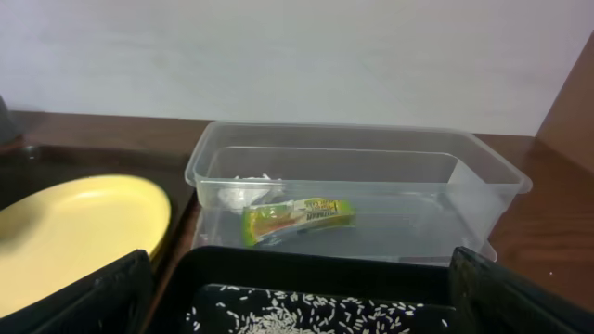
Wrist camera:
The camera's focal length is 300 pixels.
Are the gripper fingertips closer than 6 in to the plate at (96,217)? no
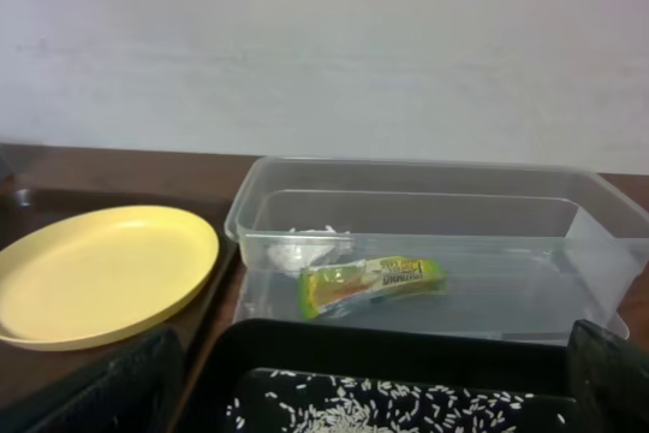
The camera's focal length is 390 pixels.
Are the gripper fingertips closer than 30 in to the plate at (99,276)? yes
